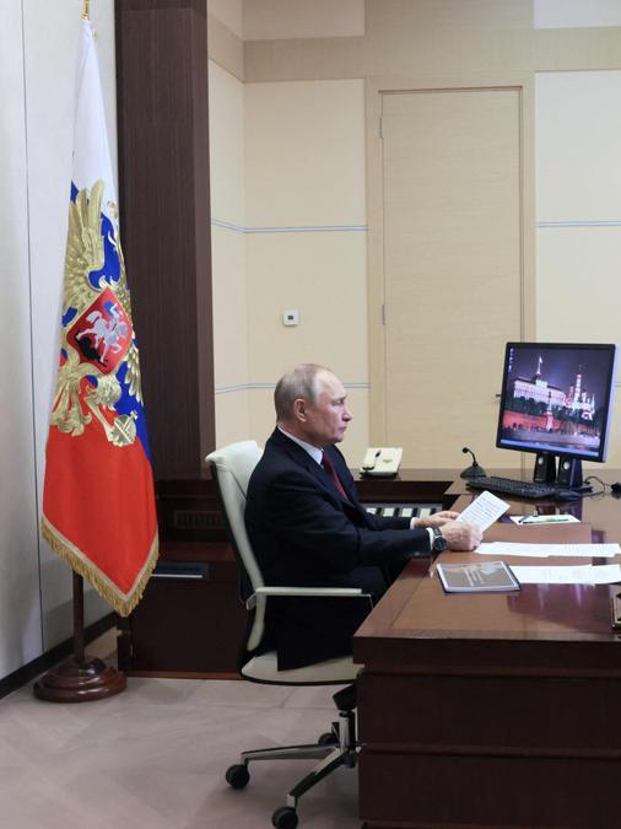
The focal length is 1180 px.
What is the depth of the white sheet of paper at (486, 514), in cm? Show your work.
Opposite edges: (456, 519), (509, 506)
Physical size: about 16.9 cm
Apparent size = sqrt((509 - 456)^2 + (519 - 506)^2) = 55 px
Depth = focal length * physical size / apparent size = 1180 * 16.9 / 55 = 362.6 cm
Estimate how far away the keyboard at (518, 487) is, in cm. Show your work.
Opposite edges: (466, 481), (557, 495)
Physical size: about 32.6 cm
Apparent size = sqrt((557 - 466)^2 + (495 - 481)^2) = 92 px
Depth = focal length * physical size / apparent size = 1180 * 32.6 / 92 = 418.1 cm
